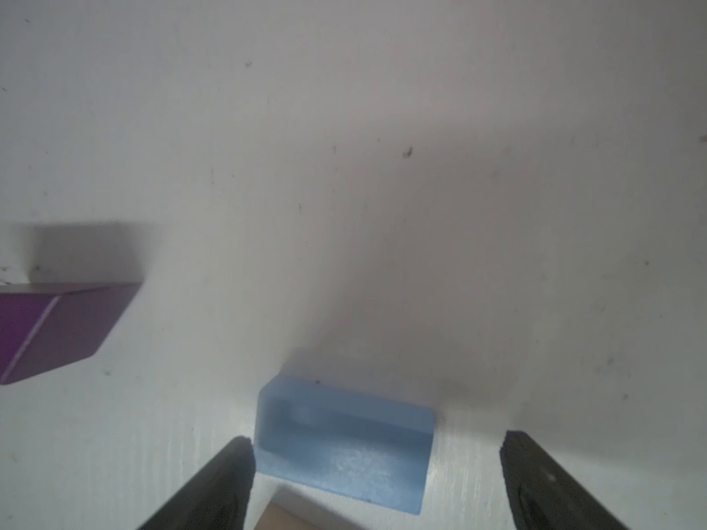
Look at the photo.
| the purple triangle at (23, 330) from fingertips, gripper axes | left: 0.10 m, up: 0.03 m, forward: 0.01 m |
